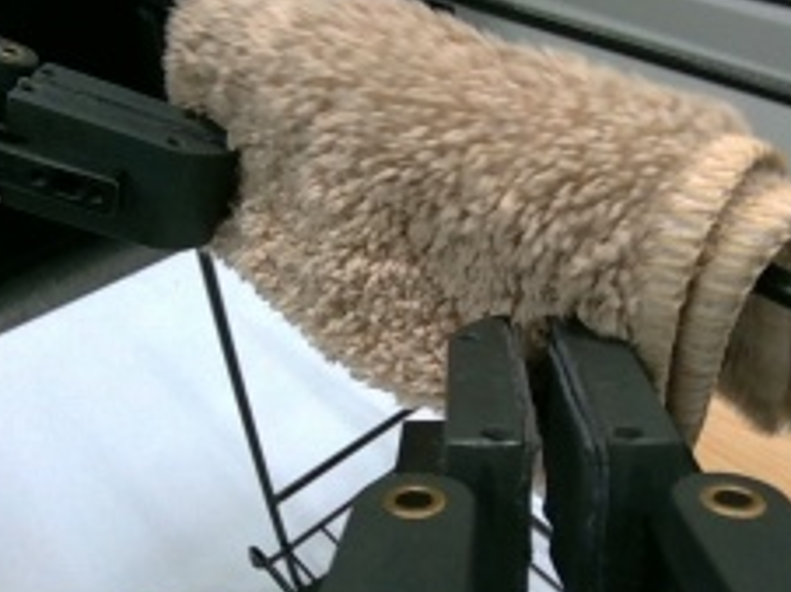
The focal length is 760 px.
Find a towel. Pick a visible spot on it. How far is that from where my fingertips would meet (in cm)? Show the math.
Where the fingertips would meet: at (523, 387), depth ≈ 11.2 cm
Towel: at (484, 180), depth ≈ 10.4 cm
Ahead = object depth − fingertip depth = 10.4 − 11.2 = -0.8 cm
Right of the fingertips ≈ -0.6 cm
Down from the fingertips ≈ -2.9 cm
Straight-line distance = √(ahead² + right² + down²) = √((-0.8)² + (-0.6)² + (-2.9)²) = 3.1 cm
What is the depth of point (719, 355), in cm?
9.6
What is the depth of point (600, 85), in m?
0.113
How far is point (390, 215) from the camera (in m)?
0.119
